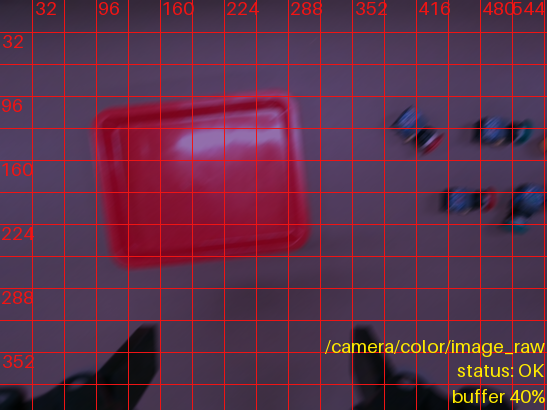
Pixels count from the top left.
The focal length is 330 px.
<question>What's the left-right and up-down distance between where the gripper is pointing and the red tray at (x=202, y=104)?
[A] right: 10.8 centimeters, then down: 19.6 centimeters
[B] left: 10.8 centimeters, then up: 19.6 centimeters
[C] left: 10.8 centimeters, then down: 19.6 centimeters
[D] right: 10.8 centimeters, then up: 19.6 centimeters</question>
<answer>B</answer>
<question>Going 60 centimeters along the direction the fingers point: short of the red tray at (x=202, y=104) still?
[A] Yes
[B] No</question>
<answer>B</answer>
